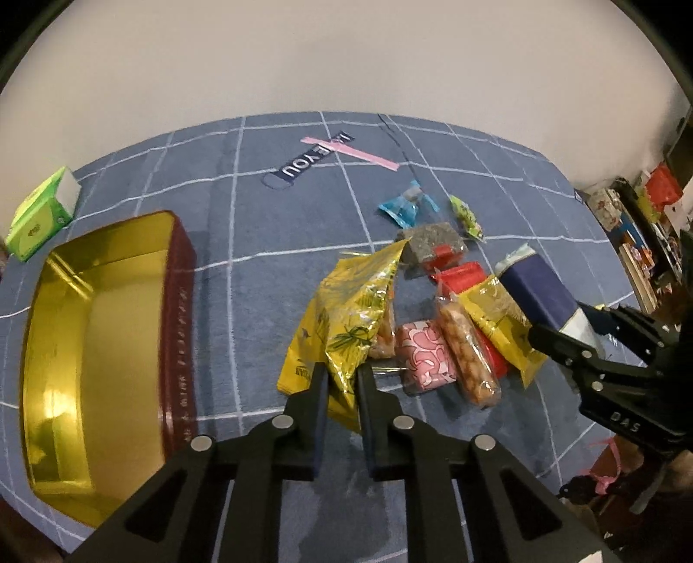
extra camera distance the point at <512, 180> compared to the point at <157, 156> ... 72 millimetres
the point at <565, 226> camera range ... 324 millimetres
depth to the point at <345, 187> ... 270 millimetres
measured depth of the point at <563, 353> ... 117 millimetres
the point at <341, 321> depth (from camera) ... 117 millimetres
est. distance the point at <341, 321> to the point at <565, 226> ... 458 millimetres
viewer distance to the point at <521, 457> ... 156 millimetres
